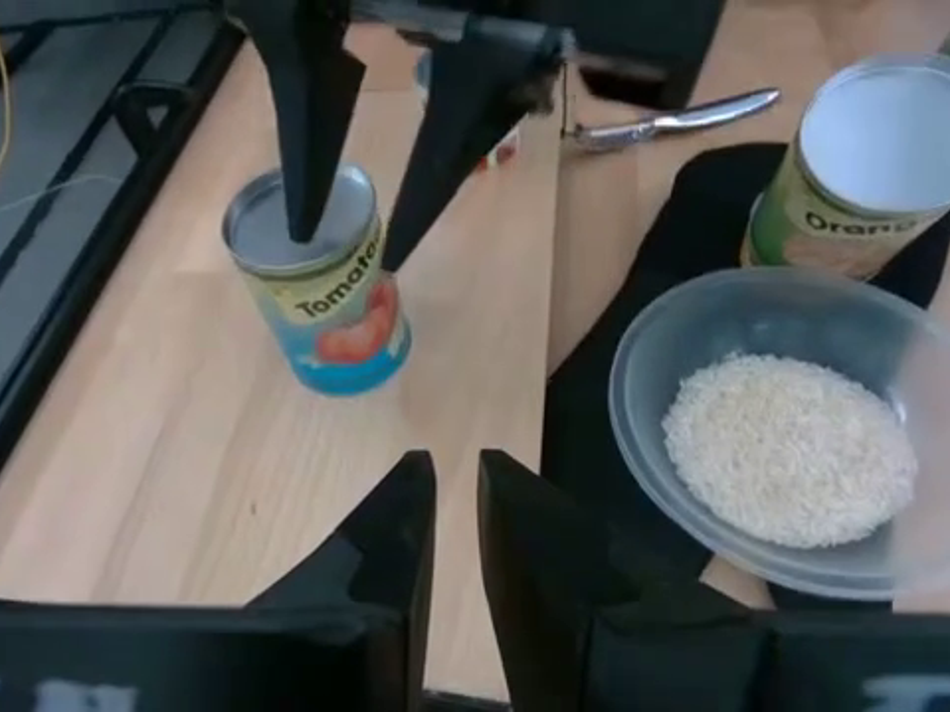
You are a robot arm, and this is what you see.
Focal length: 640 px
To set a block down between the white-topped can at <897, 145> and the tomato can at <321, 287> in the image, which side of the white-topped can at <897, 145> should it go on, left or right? left
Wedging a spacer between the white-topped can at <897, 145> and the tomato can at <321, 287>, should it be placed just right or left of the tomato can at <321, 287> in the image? right
